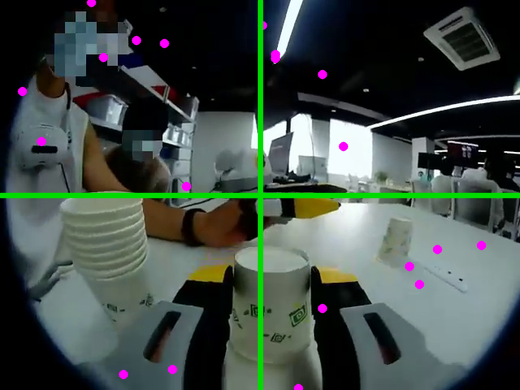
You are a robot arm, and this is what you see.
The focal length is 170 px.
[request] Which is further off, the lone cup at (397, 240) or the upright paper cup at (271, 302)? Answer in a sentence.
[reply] The lone cup lies farther out.
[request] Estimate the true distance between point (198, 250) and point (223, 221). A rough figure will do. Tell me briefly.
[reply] approx 8 cm
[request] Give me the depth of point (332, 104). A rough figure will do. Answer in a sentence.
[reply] The camera is 393 cm from point (332, 104).
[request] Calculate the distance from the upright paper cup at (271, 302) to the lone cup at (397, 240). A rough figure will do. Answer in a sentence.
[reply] That's roughly 26 cm.
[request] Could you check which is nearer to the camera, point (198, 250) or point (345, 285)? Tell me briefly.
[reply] point (345, 285)
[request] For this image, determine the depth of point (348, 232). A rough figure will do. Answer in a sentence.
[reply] I'd estimate 41 cm.
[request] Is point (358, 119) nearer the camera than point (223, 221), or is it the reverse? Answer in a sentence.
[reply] Pretty sure it's point (223, 221).
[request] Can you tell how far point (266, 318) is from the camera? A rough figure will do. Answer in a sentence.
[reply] It's about 8 cm away.
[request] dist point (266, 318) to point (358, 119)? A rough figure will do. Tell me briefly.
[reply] About 586 cm, straight-line.
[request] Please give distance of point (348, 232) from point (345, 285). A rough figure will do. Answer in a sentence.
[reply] It's about 38 cm.
